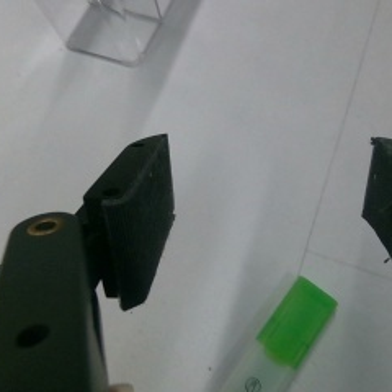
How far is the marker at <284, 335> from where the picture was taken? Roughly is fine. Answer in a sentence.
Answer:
In camera coordinates, the marker at <284, 335> has a depth of 7 inches.
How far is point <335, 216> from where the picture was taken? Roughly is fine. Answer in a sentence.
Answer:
In camera coordinates, point <335, 216> has a depth of 8 inches.
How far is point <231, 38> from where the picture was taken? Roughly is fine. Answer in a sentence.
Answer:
In camera coordinates, point <231, 38> has a depth of 10 inches.
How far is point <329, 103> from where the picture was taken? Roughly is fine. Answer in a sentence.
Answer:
In camera coordinates, point <329, 103> has a depth of 9 inches.
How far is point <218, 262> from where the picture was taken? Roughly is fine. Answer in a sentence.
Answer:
In camera coordinates, point <218, 262> has a depth of 8 inches.
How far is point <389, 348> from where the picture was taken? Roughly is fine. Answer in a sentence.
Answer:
In camera coordinates, point <389, 348> has a depth of 7 inches.
